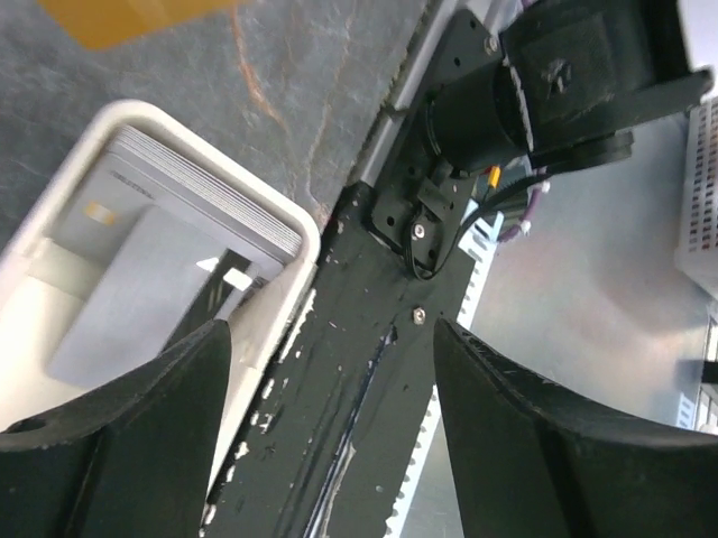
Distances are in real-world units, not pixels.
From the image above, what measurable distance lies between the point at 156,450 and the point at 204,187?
123 millimetres

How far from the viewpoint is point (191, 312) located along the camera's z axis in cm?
21.4

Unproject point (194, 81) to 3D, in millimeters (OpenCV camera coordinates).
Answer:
(-85, -97, 246)

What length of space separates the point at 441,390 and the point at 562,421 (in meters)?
0.065

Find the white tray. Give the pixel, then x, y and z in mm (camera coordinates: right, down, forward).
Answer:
(302, 230), at (-25, -17, 209)

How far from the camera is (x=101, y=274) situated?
21.3 centimetres

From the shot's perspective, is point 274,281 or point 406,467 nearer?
point 274,281

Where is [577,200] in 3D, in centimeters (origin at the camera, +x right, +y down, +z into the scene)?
(19.8, -6.3, 45.0)

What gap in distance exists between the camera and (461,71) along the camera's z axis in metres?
0.357

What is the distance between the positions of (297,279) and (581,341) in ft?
1.072

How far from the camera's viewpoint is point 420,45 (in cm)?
34.4

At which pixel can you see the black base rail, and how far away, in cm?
(358, 370), 29.2 cm

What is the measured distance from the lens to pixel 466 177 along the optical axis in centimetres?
34.3

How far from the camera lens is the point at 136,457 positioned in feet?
0.252

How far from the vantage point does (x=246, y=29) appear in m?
0.266

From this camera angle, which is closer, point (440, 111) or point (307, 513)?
point (307, 513)

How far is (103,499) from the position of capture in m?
0.066

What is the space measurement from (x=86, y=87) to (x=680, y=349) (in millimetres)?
612

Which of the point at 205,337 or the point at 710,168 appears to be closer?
the point at 205,337
